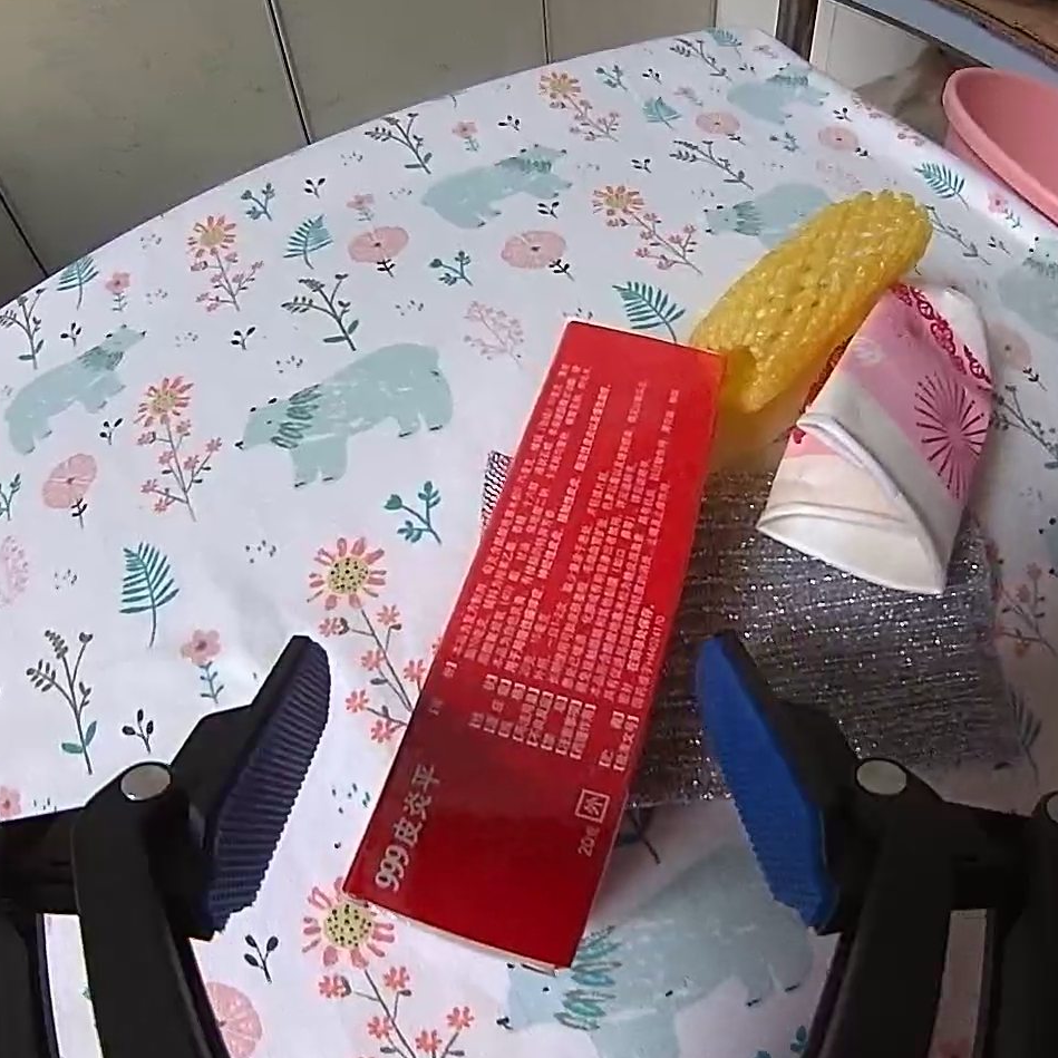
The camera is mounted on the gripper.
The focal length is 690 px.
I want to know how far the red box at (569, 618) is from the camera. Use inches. about 4.9 inches
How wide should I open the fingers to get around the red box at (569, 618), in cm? about 4.0 centimetres
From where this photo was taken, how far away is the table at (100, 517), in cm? about 18.3 centimetres
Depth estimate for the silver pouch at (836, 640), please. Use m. about 0.140 metres
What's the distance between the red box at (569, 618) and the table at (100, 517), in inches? about 5.9 inches
